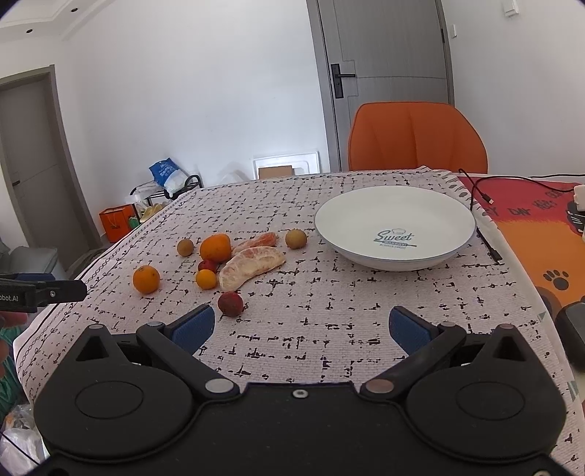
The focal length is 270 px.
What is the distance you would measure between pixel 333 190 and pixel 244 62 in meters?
1.562

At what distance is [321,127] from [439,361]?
1811mm

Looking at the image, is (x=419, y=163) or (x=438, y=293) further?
(x=419, y=163)

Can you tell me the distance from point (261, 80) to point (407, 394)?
6.273 ft

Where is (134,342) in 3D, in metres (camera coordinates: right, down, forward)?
(-0.057, 0.035, 0.077)

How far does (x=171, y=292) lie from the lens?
0.314 metres

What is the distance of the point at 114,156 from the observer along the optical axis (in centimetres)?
199.6

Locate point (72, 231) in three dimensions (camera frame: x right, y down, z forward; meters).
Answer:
(-2.234, -0.103, 1.980)

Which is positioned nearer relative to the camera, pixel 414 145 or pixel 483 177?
pixel 483 177

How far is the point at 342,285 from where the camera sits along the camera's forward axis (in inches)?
11.18

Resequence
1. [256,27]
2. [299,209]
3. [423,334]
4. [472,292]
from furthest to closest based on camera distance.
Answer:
[256,27] > [299,209] > [472,292] > [423,334]

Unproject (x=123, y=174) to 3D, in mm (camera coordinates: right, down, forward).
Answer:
(-1643, -618, 2086)

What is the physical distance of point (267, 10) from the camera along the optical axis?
1.309 m

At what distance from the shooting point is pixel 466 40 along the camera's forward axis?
980 millimetres

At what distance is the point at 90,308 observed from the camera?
0.961ft

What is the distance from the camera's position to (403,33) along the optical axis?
1.264m

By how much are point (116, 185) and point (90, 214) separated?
1.473ft

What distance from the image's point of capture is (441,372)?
0.057 meters

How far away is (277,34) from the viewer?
1.401m

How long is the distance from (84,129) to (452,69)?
10.350 feet

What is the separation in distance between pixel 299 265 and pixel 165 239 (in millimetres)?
262

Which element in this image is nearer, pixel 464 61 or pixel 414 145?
pixel 414 145

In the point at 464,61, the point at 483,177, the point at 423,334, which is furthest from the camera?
the point at 464,61
